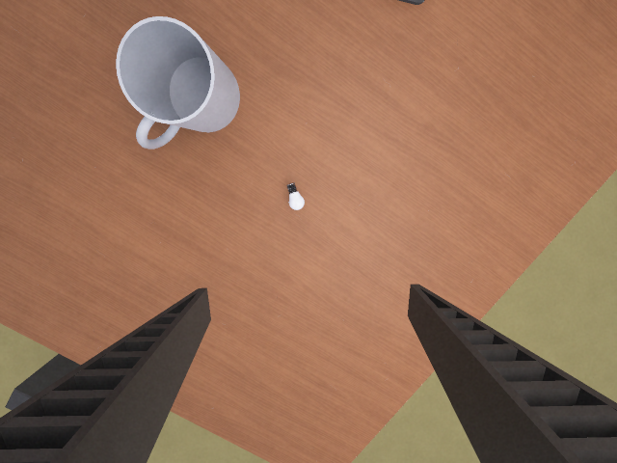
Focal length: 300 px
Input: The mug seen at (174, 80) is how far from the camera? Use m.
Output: 0.357
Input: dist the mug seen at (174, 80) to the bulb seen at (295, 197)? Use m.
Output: 0.199
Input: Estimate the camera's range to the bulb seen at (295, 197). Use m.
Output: 0.377
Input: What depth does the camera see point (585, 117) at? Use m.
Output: 0.370
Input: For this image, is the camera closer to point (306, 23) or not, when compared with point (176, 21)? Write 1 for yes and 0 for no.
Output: 0
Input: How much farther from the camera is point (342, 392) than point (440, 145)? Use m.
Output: 0.090
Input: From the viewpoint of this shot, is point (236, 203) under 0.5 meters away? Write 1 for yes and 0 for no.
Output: 1
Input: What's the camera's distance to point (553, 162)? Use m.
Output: 0.384
